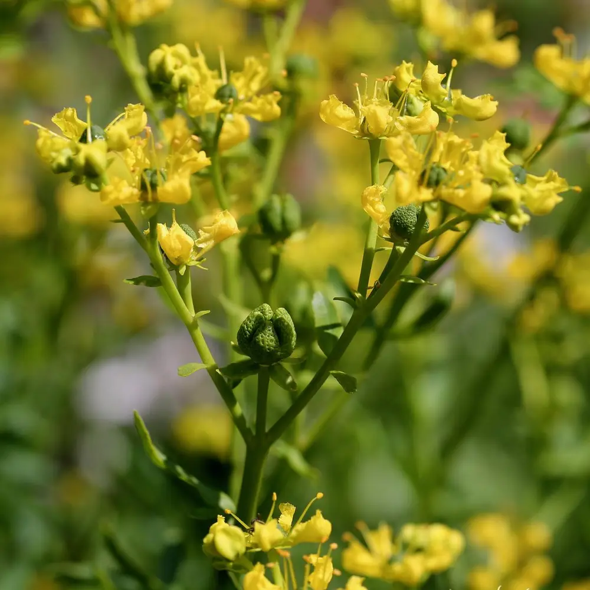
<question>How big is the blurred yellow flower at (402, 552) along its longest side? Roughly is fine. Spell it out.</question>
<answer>Two centimetres.</answer>
